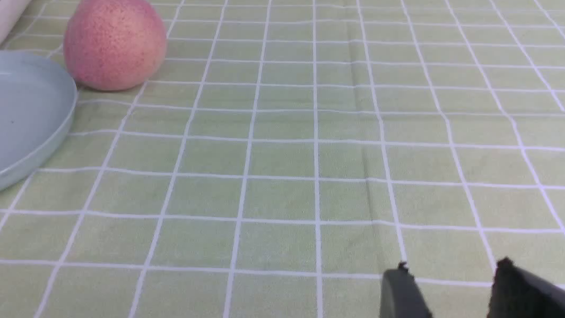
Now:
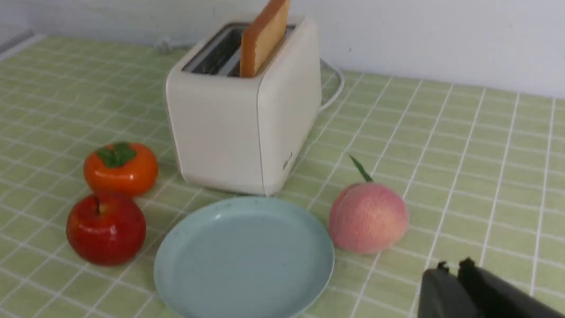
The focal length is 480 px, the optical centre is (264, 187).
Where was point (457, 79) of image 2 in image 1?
out of view
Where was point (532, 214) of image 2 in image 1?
[305, 27]
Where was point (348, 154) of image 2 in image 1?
hidden
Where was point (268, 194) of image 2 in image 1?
out of view
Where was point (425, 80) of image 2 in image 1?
out of view
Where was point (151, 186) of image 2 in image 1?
out of view
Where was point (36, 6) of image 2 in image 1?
out of view
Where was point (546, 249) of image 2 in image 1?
[323, 52]
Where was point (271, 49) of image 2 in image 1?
out of view
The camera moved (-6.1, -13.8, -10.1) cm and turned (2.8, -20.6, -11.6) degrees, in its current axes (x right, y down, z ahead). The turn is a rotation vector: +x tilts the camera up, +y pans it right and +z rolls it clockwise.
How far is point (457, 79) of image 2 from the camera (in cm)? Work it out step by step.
Same point in image 1: out of view, so can't triangulate
Depth by eye ≈ 78.2 cm
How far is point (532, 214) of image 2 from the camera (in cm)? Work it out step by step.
Same point in image 1: (305, 27)
Lens distortion: small
Corrected for the turn = (305, 27) rotated by (-2.8, 20.6, 11.6) degrees = (523, 67)
Parallax in y = 67 − 214 = -147 px
Pixels from centre = 67 − 187 = -120 px
Depth = (focal length × move down − pixels from centre × move ahead) / parallax = (480 × (-13.8) − (-120) × (-10.1)) / (-147) = (-6624 − 1212) / (-147) = -7836 / (-147) = 53.3 cm
